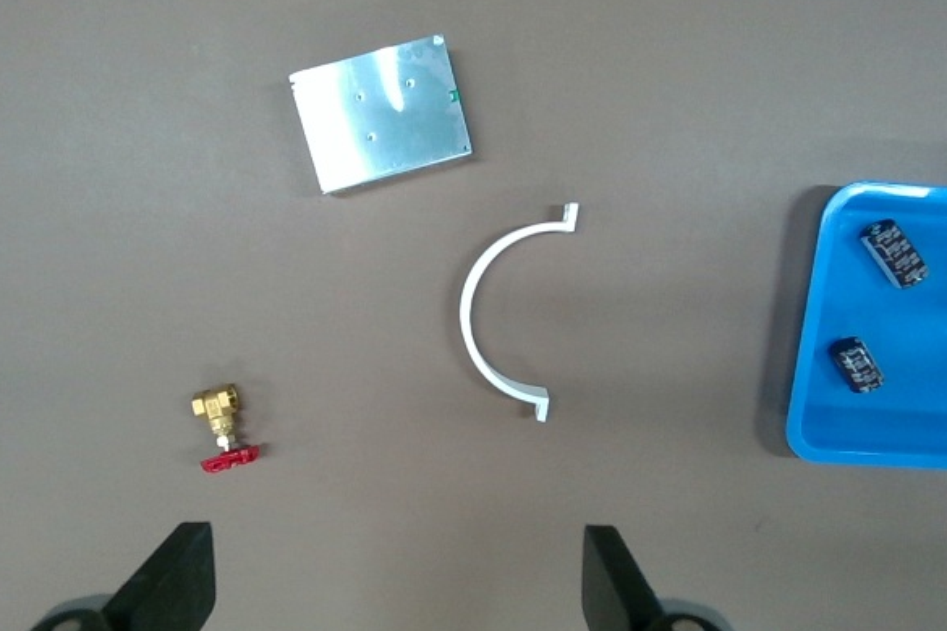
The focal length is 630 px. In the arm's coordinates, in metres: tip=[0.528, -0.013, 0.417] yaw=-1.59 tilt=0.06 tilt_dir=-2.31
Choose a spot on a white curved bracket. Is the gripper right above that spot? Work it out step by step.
White curved bracket: pixel (523, 392)
Where the gripper would land: (404, 331)
Error right in the image ≈ 0.107 m
Error up in the image ≈ -0.056 m
Image right, in the arm's axes = (cos(yaw), sin(yaw)) = (cos(-1.59), sin(-1.59)) = (-0.019, -1.000)
Image up, in the arm's axes = (-sin(yaw), cos(yaw)) = (1.000, -0.019)
Move = error right × image right + error up × image up = 0.107 × (-0.019, -1.000) + (-0.056) × (1.000, -0.019) = (-0.058, -0.106) m
New position = tip + move = (0.528, -0.013) + (-0.058, -0.106) = (0.470, -0.119) m
Distance to move = √((-0.058)² + (-0.106)²) = 0.121 m
Lined up (within 0.02 m)? 0.121 ≥ 0.02, so no
